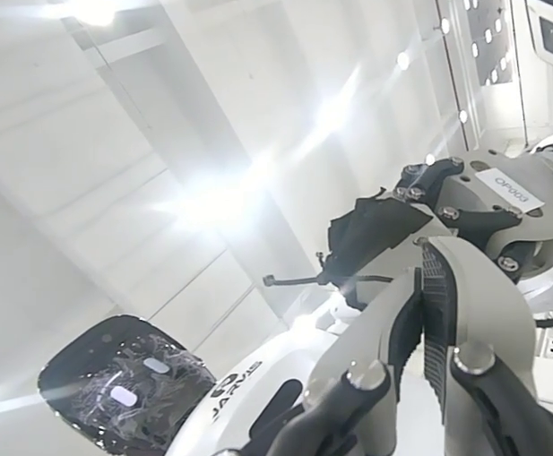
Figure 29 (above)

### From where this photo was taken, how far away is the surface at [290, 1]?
4.53 m

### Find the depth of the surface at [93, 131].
3.41 m

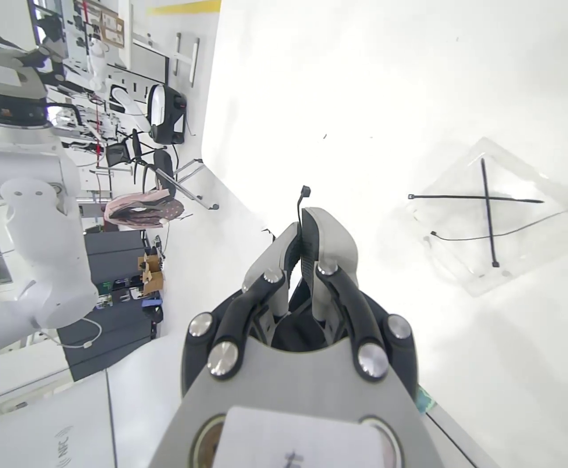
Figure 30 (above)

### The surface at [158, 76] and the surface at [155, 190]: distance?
1.85 m

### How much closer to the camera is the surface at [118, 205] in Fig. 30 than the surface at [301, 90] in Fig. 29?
3.06 m

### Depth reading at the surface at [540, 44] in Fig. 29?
0.17 m

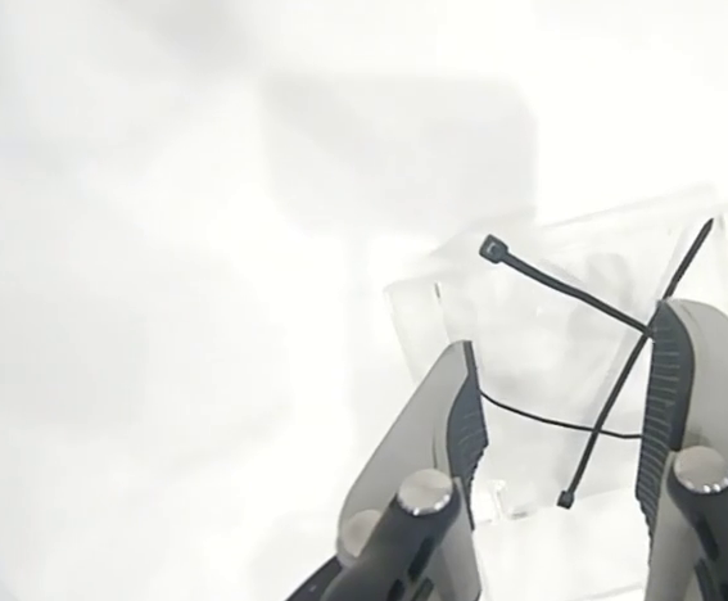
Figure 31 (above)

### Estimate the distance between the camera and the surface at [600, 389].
0.16 m

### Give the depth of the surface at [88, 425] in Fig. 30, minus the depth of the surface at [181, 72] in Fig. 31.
0.07 m

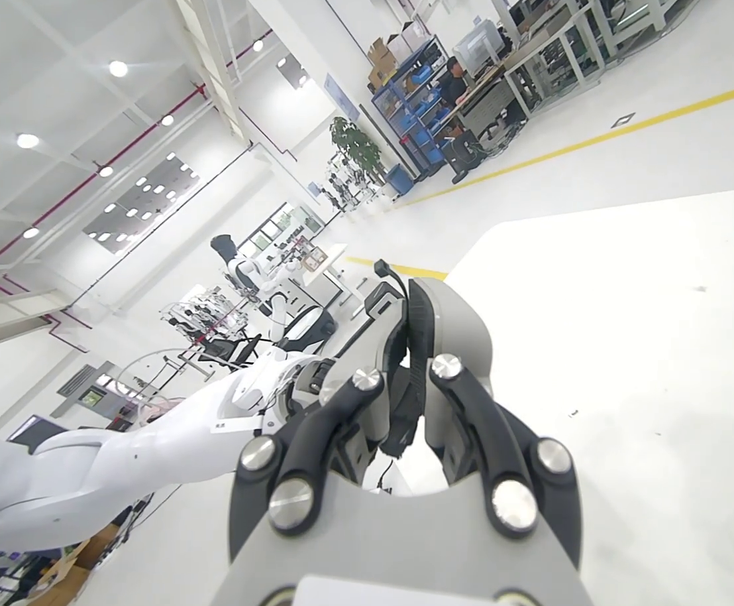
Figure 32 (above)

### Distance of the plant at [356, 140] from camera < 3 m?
no

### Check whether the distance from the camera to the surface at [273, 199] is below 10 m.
yes

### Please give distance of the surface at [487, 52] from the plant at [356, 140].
2.30 m

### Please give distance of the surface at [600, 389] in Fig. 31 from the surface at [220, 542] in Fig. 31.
0.13 m

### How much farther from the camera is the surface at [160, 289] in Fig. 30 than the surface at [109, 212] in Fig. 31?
3.79 m

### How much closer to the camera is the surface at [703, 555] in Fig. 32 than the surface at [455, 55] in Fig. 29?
6.13 m

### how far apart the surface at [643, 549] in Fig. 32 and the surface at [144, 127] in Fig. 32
7.95 m

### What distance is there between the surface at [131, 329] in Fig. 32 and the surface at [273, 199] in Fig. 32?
3.58 m

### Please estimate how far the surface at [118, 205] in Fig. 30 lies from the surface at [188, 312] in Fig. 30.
2.04 m

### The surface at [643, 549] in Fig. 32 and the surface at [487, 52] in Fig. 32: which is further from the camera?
the surface at [487, 52] in Fig. 32

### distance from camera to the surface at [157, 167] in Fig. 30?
1.79 m

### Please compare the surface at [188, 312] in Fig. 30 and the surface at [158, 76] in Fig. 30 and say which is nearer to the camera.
the surface at [158, 76] in Fig. 30

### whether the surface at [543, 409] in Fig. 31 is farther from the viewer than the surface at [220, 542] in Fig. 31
no

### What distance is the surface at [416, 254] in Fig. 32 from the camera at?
3.09 m

